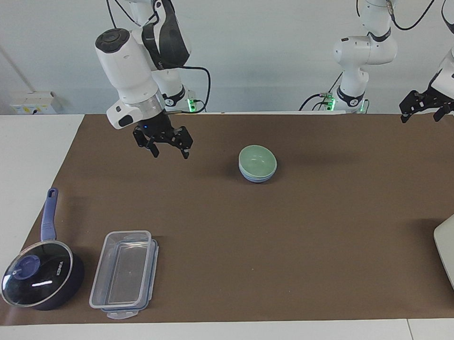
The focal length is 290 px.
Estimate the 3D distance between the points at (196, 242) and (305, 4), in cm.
130.1
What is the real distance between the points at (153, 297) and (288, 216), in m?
0.465
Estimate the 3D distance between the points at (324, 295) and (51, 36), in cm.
185.2
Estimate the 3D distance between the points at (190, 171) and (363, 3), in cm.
86.2
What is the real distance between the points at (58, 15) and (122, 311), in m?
1.512
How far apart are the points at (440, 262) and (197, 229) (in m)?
0.761
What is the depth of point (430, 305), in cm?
81.4
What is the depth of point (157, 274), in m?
0.843
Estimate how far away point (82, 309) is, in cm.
79.2
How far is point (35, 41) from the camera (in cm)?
159.5
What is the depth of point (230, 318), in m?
0.785
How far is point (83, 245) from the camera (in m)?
0.896
